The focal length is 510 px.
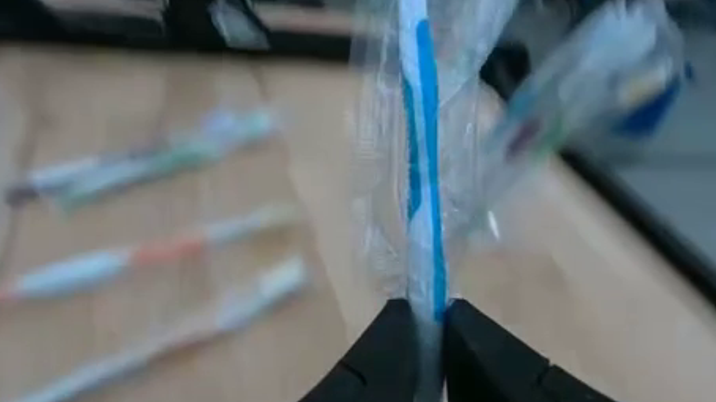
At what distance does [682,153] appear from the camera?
9.399ft

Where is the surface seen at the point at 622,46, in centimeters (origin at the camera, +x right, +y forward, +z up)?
(16.0, 30.7, 9.3)

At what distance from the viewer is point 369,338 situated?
0.083 m

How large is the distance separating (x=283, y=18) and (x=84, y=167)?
0.402m

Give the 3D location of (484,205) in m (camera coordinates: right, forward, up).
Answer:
(0.097, 0.387, -0.004)

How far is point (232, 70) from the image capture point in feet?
1.862

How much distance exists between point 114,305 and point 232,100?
0.275 m

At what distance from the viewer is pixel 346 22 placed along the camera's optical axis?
740 mm

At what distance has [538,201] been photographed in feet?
1.562

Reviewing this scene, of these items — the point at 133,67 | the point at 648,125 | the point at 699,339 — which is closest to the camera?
the point at 699,339

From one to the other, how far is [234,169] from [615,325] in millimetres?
317

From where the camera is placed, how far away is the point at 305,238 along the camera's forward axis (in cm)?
37.0

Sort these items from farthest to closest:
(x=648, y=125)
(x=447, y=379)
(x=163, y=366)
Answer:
(x=648, y=125) → (x=163, y=366) → (x=447, y=379)

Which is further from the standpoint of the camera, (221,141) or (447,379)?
(221,141)

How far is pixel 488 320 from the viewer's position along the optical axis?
91 millimetres

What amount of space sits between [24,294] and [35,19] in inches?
13.55

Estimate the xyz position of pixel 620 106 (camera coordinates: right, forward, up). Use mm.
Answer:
(171, 328, 61)

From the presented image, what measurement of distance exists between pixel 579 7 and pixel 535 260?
2.844m

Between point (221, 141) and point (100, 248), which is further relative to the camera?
point (221, 141)

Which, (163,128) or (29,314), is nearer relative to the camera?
(29,314)

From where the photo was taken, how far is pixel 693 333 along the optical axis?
36.5 cm

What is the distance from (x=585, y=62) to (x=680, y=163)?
9.688 ft

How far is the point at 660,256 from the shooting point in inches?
17.16
